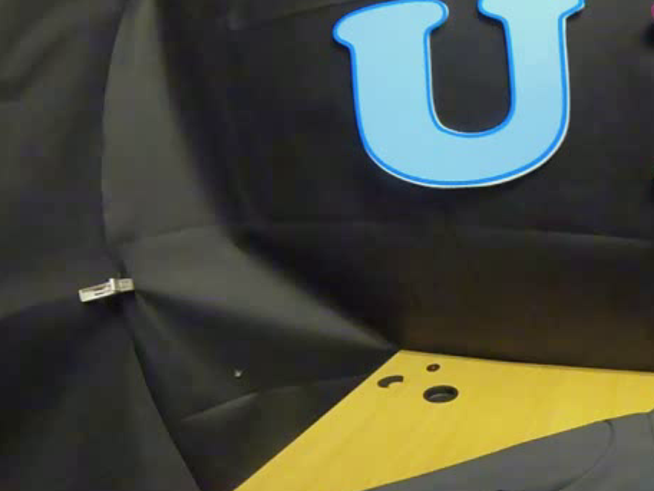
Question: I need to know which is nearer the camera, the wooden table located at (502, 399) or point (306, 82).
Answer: the wooden table located at (502, 399)

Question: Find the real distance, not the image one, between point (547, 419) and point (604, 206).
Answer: approx. 33.0 cm

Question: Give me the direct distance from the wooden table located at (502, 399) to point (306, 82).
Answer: approx. 61.5 cm

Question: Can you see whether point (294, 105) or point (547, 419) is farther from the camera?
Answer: point (294, 105)

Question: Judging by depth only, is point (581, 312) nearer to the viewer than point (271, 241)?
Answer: yes

